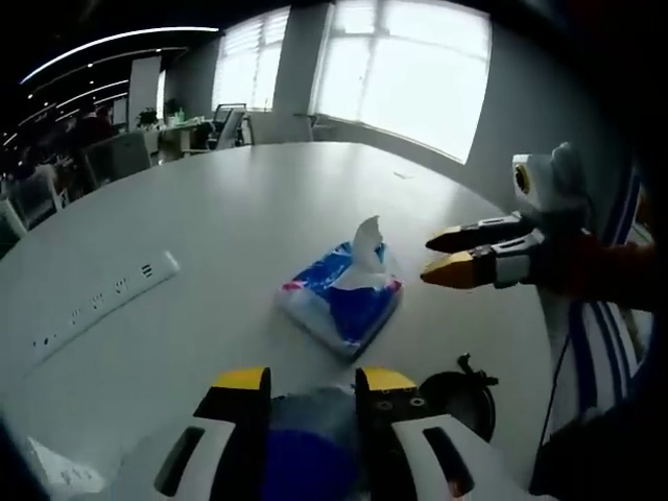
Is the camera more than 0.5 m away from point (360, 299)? No
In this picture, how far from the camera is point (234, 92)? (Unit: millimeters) 2603 mm
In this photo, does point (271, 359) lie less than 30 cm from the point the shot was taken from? Yes
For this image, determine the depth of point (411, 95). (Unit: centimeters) 149.6 cm
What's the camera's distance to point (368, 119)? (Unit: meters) 1.907 m
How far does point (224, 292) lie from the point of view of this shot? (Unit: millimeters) 232 mm
